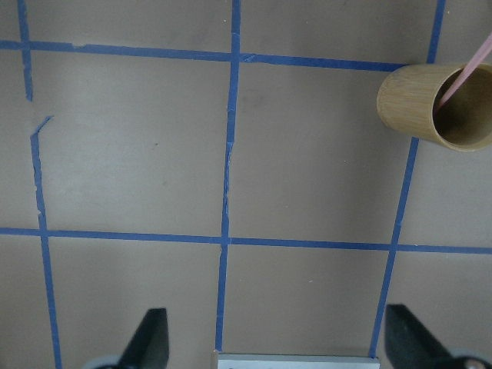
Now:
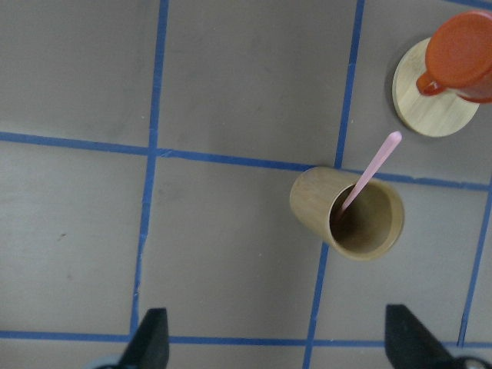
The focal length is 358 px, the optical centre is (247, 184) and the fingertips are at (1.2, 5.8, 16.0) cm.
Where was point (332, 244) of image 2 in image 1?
[433, 136]
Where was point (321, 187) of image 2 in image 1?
[420, 79]
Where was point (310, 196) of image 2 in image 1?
[405, 91]
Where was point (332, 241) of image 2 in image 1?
[435, 133]
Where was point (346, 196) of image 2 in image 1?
[449, 85]
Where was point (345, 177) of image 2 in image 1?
[448, 65]
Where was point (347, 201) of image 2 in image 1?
[450, 91]
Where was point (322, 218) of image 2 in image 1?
[424, 109]
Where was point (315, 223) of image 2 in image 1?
[413, 117]
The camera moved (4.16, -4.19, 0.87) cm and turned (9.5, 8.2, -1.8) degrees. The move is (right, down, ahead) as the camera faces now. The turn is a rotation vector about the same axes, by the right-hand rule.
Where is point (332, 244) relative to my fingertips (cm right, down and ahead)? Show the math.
Same point in image 1: (433, 136)
Lens distortion: small
With the camera's turn undone = (433, 136) rotated by (-9.5, -8.2, 1.8) degrees = (371, 202)
Disparity in y = 202 - 244 = -42 px
Pixels from centre = 202 - 184 = 18 px
Depth = (focal length * move down - pixels from centre * move ahead) / disparity = (358 * (-4.19) - 18 * 0.87) / (-42) = (-1500.02 - 15.66) / (-42) = -1515.68 / (-42) = 36.1 cm
Right of the camera = (x - centre x) * depth / focal length = (332 - 247) * 36.1 / 358 = 8.6 cm
Down from the camera = (y - centre y) * depth / focal length = (244 - 184) * 36.1 / 358 = 6.1 cm
From the fingertips = (right, down, depth) - fingertips = (8.6, 6.1, 36.1) - (1.2, 5.8, 16.0) = (7.4, 0.3, 20.1) cm
Would the fingertips close on that exact spot? no
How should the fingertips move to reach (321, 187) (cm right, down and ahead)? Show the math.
Same point in image 1: (420, 79)
Lens distortion: small
With the camera's turn undone = (420, 79) rotated by (-9.5, -8.2, 1.8) degrees = (358, 149)
Disparity in y = 149 - 187 = -38 px
Pixels from centre = 149 - 184 = -35 px
Depth = (focal length * move down - pixels from centre * move ahead) / disparity = (358 * (-4.19) - (-35) * 0.87) / (-38) = (-1500.02 - (-30.45)) / (-38) = -1469.57 / (-38) = 38.7 cm
Right of the camera = (x - centre x) * depth / focal length = (321 - 247) * 38.7 / 358 = 8.0 cm
Down from the camera = (y - centre y) * depth / focal length = (187 - 184) * 38.7 / 358 = 0.3 cm
From the fingertips = (right, down, depth) - fingertips = (8.0, 0.3, 38.7) - (1.2, 5.8, 16.0) = (6.8, -5.5, 22.7) cm
Would the fingertips close on that exact spot? no
